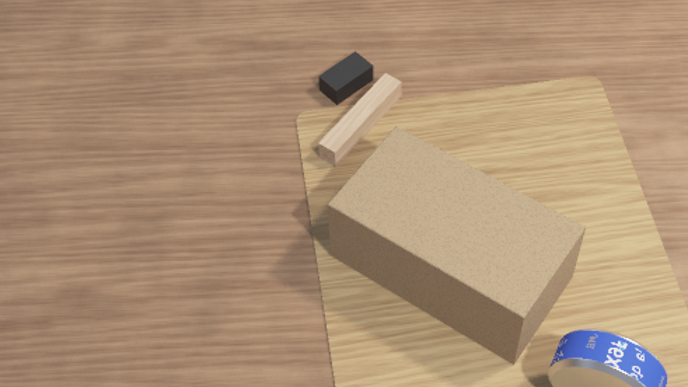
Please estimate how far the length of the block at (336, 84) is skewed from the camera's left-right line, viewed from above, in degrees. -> 42 deg
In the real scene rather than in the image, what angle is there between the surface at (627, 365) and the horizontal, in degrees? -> 14 deg
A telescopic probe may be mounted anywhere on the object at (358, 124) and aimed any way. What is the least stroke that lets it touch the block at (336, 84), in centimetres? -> 1.7 cm
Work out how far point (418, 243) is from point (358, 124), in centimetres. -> 18.3 cm
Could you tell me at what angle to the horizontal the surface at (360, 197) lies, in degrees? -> 0 deg
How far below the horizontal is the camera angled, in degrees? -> 55 deg
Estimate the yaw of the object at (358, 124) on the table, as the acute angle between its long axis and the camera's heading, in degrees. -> 39 deg
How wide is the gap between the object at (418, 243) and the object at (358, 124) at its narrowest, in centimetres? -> 5.3 cm
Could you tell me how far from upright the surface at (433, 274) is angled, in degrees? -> 1 deg
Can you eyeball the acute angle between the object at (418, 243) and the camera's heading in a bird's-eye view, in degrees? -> 52 deg
